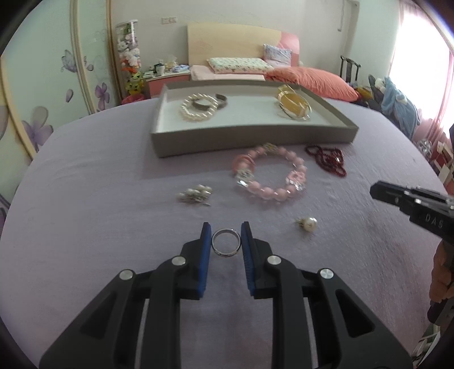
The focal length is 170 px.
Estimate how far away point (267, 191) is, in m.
0.161
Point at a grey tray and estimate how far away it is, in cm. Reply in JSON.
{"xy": [250, 139], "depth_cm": 20.7}
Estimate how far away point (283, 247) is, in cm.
13.5
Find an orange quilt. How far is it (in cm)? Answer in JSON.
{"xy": [312, 79], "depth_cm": 99.7}
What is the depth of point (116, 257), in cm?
11.8
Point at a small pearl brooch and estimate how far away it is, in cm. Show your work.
Position in the image: (196, 194)
Edges: (183, 192), (209, 195)
Size in pixels = sqrt((209 - 183)^2 + (195 - 192)^2) = 26 px
Actual size ≈ 2.6 cm
Depth = focal length * actual size / size in pixels = 170 * 2.6 / 26 = 17.0 cm
